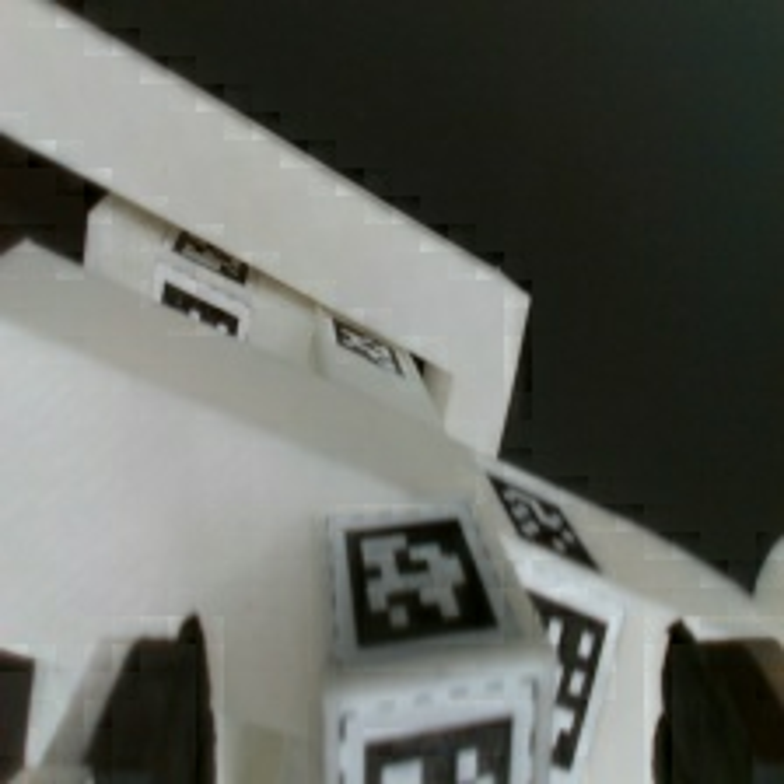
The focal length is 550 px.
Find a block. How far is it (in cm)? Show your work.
Location: (435, 673)
Edges: (330, 644), (547, 644)
Span in the image = 547 - 330 = 217 px
Real span ≈ 3.0 cm
Depth = focal length · real span / span in the image = 550 · 3.0 / 217 = 7.6 cm
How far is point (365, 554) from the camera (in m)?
0.09
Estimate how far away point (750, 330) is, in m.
0.23
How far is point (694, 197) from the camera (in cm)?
21.4
